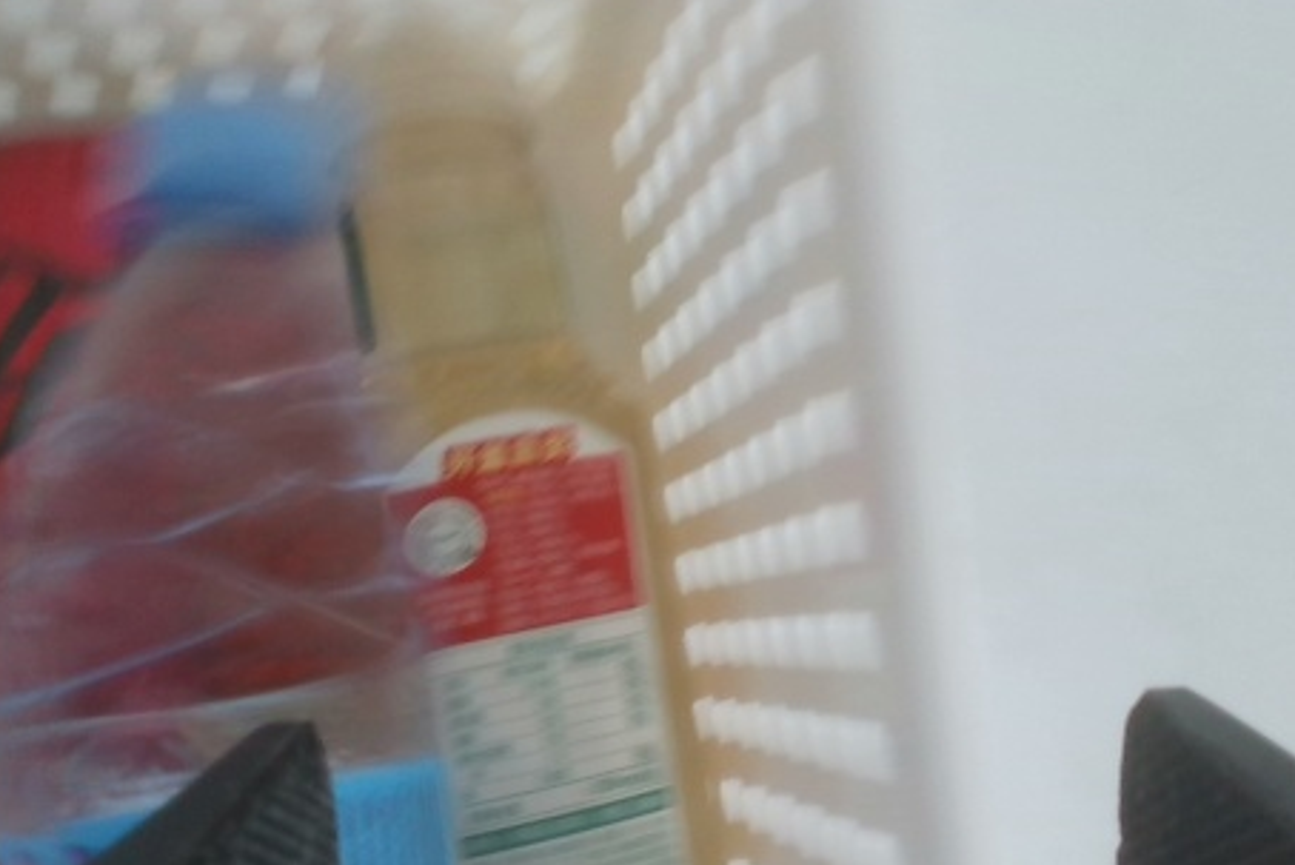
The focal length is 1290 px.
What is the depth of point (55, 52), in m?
0.251
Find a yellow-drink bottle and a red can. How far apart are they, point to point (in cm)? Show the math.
Yellow-drink bottle: pixel (506, 535), depth ≈ 22.4 cm
Red can: pixel (12, 278), depth ≈ 22.6 cm
Difference in the image plane ≈ 9.7 cm
Depth difference = 22.6 − 22.4 = 0.2 cm
Straight-line distance = √(difference in the image plane² + depth difference²) = √(9.7² + 0.2²) = 9.7 cm
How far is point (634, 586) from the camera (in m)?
0.227
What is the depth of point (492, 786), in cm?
21.9
